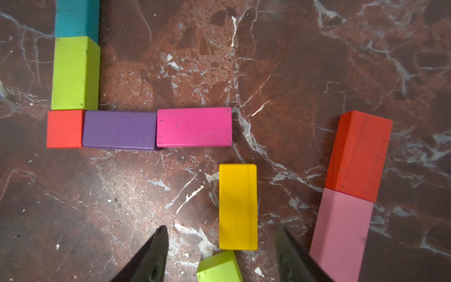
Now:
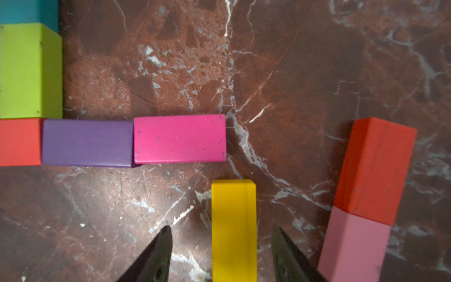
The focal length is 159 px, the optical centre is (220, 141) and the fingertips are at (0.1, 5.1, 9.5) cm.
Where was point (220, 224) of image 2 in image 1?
[226, 201]
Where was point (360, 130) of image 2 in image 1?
[345, 121]
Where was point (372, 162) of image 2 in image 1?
[355, 148]
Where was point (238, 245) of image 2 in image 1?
[241, 217]
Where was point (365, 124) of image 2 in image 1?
[348, 117]
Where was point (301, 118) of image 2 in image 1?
[295, 112]
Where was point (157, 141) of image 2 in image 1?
[175, 128]
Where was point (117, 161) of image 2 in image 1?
[142, 144]
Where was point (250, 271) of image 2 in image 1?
[251, 243]
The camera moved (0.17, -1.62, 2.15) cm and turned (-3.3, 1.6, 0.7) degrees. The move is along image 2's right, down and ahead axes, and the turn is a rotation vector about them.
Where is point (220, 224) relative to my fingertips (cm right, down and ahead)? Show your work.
In image 1: (226, 201)
Lens distortion: small
Corrected for the turn = (226, 201) rotated by (3.3, -1.6, -0.7) degrees = (222, 191)
Shift in y = 191 − 224 = -33 px
Pixels from centre = 191 − 141 = 50 px
Depth = (focal length × move down − pixels from centre × move ahead) ÷ shift = (159 × (-1.62) − 50 × 2.15) ÷ (-33) = (-257.58 − 107.5) ÷ (-33) = -365.08 ÷ (-33) = 11.1 cm
Right of the camera ≈ 0.0 cm
Down from the camera ≈ 5.4 cm
From the fingertips = (right, down, depth) − fingertips = (0.0, 5.4, 11.1) − (0.1, 5.1, 9.5) = (-0.1, 0.3, 1.6) cm
Between the fingers? maybe
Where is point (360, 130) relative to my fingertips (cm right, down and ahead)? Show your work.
In image 1: (345, 121)
Lens distortion: small
Corrected for the turn = (345, 121) rotated by (3.3, -1.6, -0.7) degrees = (339, 111)
Shift in x = 339 − 360 = -21 px
Pixels from centre = 339 − 220 = 119 px
Depth = (focal length × move right − pixels from centre × move ahead) ÷ shift = (159 × 0.17 − 119 × 2.15) ÷ (-21) = (27.03 − 255.85) ÷ (-21) = -228.82 ÷ (-21) = 10.9 cm
Right of the camera = (x − centre x) × depth ÷ focal length = (360 − 220) × 10.9 ÷ 159 = 9.6 cm
Down from the camera = (y − centre y) × depth ÷ focal length = (130 − 141) × 10.9 ÷ 159 = -0.8 cm
From the fingertips = (right, down, depth) − fingertips = (9.6, -0.8, 10.9) − (0.1, 5.1, 9.5) = (9.5, -5.9, 1.4) cm
Between the fingers? no
